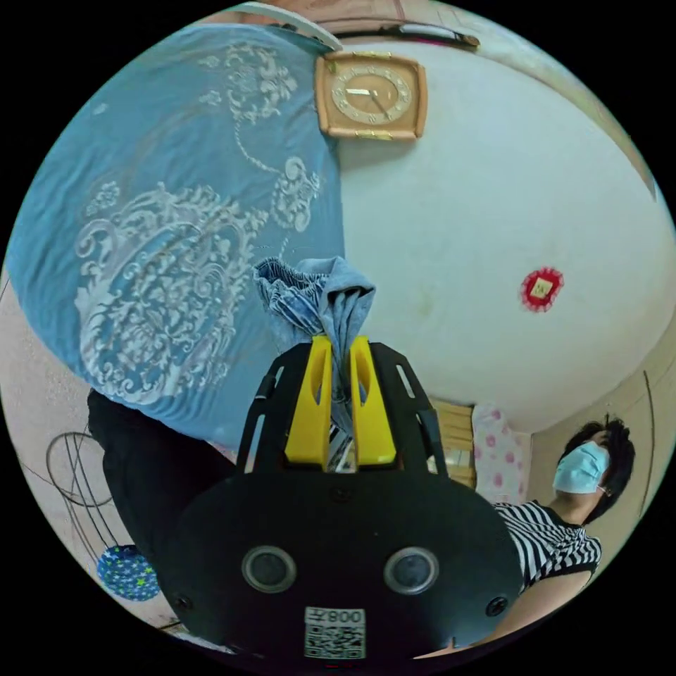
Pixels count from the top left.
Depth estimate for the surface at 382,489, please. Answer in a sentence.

The z-distance from the camera to the surface at 382,489 is 4.8 cm.

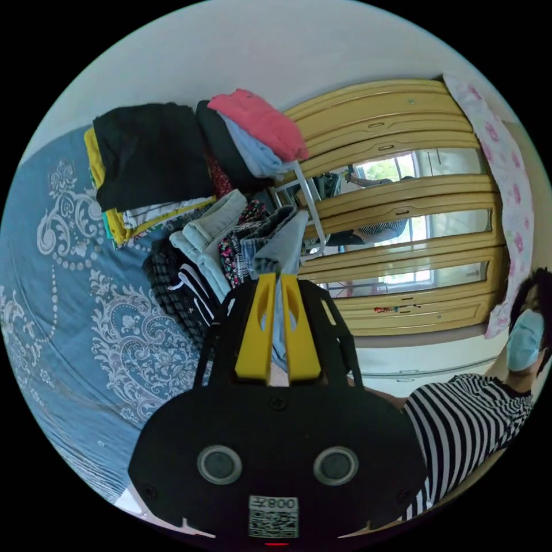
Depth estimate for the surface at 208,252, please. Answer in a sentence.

The z-distance from the camera to the surface at 208,252 is 33.6 cm.

